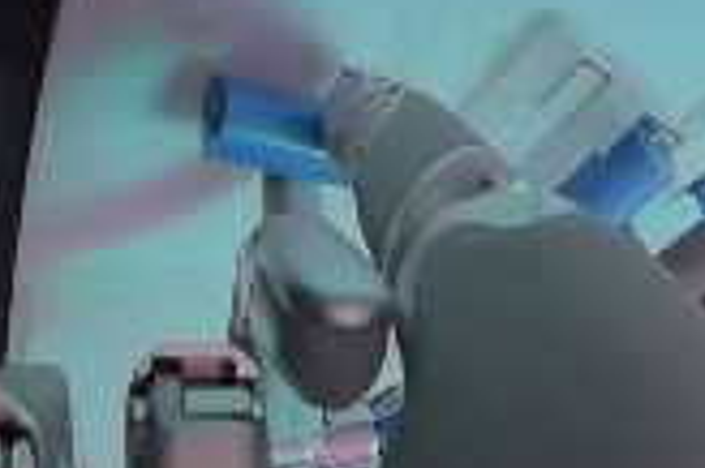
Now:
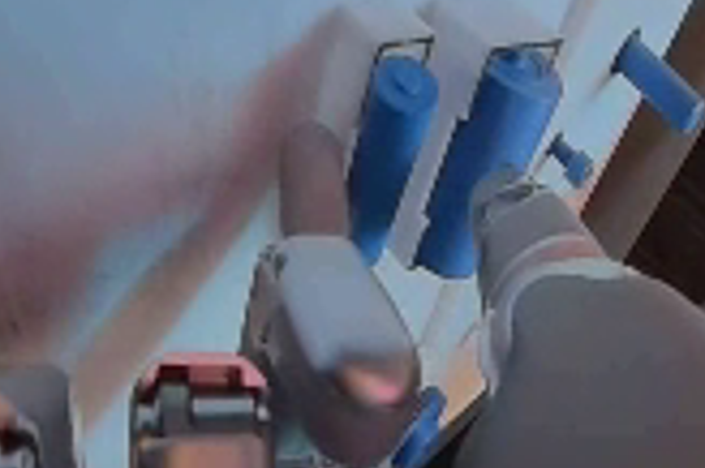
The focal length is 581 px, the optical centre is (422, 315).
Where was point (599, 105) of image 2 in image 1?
[669, 208]
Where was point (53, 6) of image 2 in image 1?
out of view
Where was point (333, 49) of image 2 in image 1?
[536, 43]
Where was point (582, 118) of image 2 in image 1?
[654, 211]
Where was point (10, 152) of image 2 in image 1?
out of view
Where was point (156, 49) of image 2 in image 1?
out of view
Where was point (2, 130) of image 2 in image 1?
out of view
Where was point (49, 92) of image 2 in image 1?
out of view
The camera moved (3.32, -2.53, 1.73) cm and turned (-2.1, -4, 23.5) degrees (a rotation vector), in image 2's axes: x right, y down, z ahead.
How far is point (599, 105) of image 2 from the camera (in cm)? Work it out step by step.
Match in image 1: (669, 208)
Lens distortion: too large to triangulate
Depth by eye ~ 26.4 cm
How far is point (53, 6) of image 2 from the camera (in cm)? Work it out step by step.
Match in image 1: out of view, so can't triangulate
Depth by eye ~ 7.2 cm
